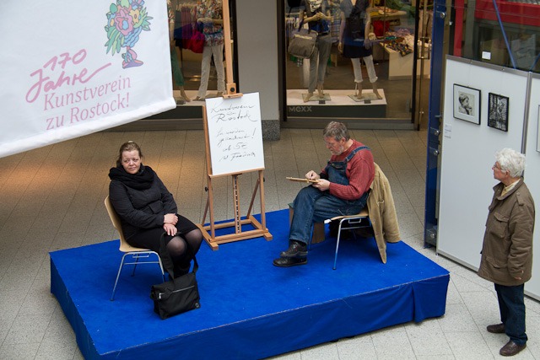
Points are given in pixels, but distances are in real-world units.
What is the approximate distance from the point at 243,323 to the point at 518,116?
2501 millimetres

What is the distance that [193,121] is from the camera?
1071 centimetres

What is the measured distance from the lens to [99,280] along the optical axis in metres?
5.95

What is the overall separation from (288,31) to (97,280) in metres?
5.31

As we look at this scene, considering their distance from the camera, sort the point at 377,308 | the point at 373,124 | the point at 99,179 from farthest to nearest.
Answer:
the point at 373,124
the point at 99,179
the point at 377,308

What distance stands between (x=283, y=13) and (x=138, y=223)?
5.28m

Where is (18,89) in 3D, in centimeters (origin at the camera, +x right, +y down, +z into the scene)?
(-148, -53, 466)

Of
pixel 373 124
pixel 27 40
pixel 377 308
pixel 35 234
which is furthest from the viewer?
pixel 373 124

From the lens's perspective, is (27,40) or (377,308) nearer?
(27,40)

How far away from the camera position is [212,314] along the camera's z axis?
17.6 feet

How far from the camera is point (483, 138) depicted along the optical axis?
20.1 ft

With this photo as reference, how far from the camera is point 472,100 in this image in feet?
20.2

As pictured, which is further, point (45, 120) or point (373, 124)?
point (373, 124)

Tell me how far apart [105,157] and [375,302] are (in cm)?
496

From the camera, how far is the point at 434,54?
6.54m

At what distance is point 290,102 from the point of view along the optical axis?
35.1 feet

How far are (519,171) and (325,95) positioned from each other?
5.80m

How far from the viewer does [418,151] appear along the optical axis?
9539 millimetres

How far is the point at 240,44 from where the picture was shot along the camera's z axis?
9672 mm

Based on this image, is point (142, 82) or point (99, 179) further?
point (99, 179)

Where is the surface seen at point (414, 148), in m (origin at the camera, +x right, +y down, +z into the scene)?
(1.76, -0.38, 9.63)

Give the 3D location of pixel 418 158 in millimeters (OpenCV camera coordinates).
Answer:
(1730, -256, 9273)

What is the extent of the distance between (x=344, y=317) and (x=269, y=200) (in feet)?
8.61
